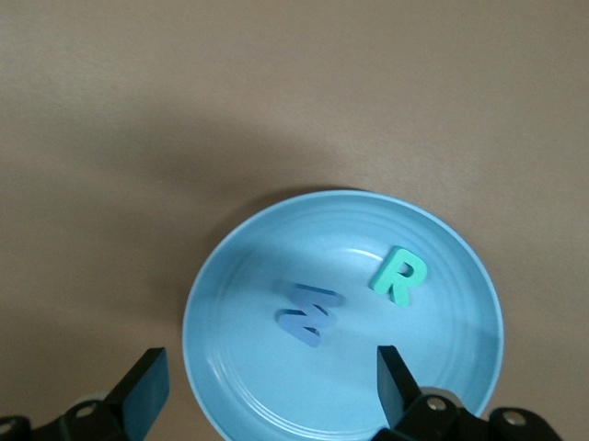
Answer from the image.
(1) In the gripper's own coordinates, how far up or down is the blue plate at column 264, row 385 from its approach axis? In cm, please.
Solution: 6.2cm down
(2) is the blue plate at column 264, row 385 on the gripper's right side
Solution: no
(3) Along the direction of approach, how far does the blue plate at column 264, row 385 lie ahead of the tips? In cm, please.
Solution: ~7.3cm
